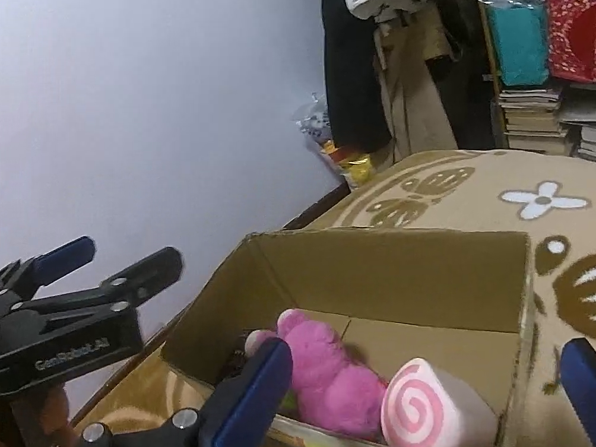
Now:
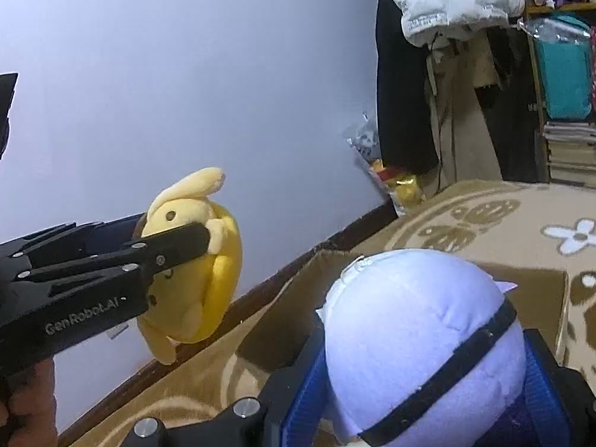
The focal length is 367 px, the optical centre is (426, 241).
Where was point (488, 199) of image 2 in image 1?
[441, 168]
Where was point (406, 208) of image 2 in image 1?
[360, 187]
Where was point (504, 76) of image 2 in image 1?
[457, 47]
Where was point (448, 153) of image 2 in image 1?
[401, 129]
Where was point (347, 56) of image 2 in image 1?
[293, 36]
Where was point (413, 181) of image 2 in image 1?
[367, 161]
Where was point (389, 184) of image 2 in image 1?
[342, 165]
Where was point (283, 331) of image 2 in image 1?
[212, 327]
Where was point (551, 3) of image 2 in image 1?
out of view
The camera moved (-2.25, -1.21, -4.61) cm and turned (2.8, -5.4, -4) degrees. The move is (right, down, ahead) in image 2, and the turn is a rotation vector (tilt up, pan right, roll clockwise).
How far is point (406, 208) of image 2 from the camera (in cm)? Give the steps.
Match in image 1: (360, 187)
Lens distortion: small
Corrected for the turn = (360, 187) rotated by (-2.8, 5.4, 4) degrees = (399, 203)
Shift in x = 399 − 406 = -7 px, too small to triangulate
Depth by eye ≈ 135.6 cm
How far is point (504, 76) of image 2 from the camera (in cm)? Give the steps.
Match in image 1: (457, 47)
Lens distortion: too large to triangulate
Depth by eye ≈ 117.8 cm
